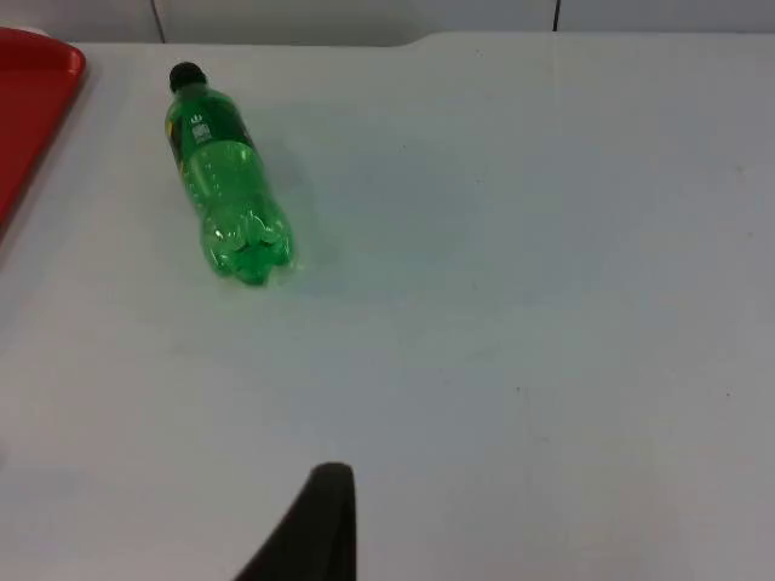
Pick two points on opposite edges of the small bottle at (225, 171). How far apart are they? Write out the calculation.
Actual size ≈ 5.8 cm
Edge pixels: (185, 189), (259, 158)
Size in pixels = √((259 - 185)² + (189 - 158)²) = 80 px
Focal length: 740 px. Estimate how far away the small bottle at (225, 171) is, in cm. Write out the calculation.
Depth = focal length × actual size / size in pixels = 740 × 5.8 / 80 = 53.6 cm
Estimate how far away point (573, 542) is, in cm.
40.2
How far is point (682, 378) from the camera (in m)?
0.467
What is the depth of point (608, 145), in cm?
61.5
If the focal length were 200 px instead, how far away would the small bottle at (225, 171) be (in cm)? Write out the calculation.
Depth = focal length × actual size / size in pixels = 200 × 5.8 / 80 = 14.5 cm
